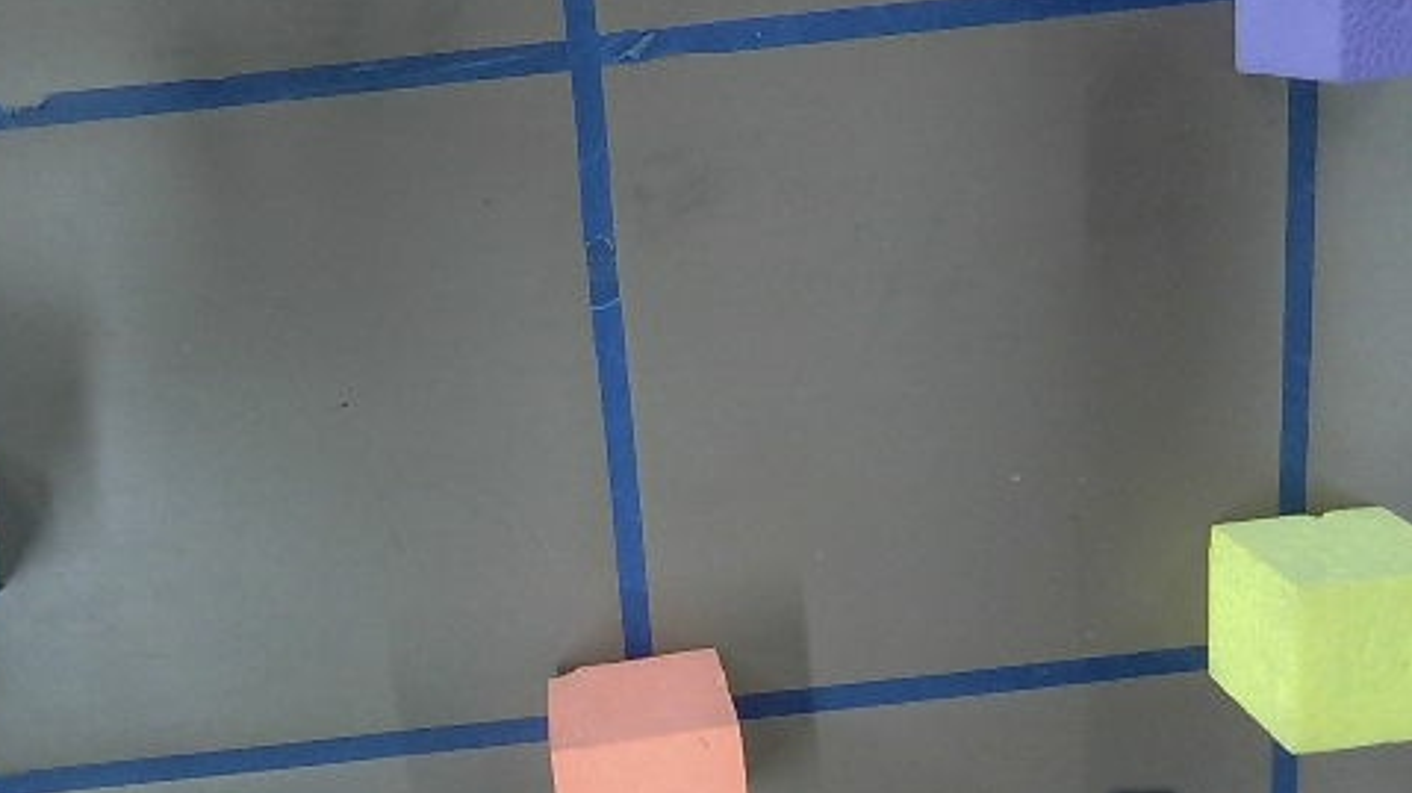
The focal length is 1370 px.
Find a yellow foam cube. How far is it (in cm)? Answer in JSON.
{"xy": [1342, 614], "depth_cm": 43.2}
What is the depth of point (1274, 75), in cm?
45.2
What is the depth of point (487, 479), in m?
0.48
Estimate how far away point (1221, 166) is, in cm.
45.9
